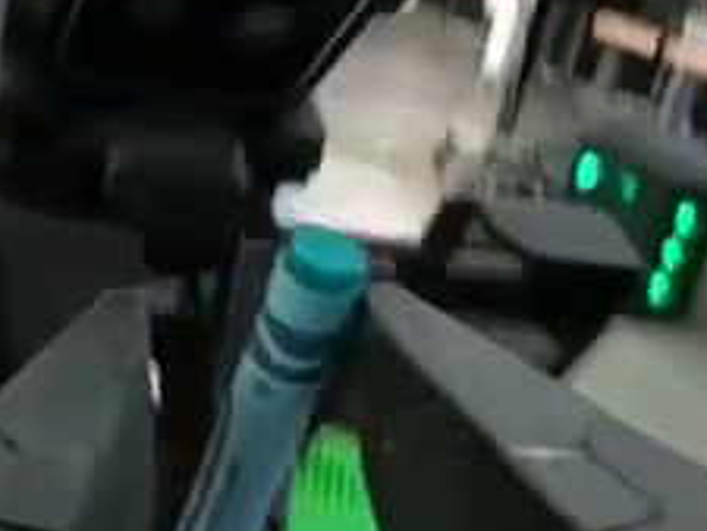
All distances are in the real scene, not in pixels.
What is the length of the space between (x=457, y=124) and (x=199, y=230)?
472.3 centimetres

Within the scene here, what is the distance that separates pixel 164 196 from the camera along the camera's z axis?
0.171 meters

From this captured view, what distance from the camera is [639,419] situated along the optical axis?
9.230 feet

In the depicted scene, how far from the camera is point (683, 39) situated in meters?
3.591

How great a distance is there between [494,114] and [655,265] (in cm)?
142.6

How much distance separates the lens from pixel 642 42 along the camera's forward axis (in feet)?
12.085

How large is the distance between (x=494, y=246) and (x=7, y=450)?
0.447 ft

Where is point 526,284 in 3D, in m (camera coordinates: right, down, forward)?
(0.031, 0.003, 0.202)

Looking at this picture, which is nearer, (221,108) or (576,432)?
(576,432)

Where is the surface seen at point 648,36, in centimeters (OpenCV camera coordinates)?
(98.1, -79.0, 368.5)

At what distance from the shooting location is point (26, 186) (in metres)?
0.166

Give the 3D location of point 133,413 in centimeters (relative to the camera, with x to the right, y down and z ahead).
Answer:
(-1.9, 1.3, 8.7)

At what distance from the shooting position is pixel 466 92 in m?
5.097

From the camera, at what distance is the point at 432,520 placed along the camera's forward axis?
8.6 cm

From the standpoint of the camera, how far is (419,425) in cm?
8.7

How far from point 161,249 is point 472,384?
3.94 inches

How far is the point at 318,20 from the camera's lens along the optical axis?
0.162 metres
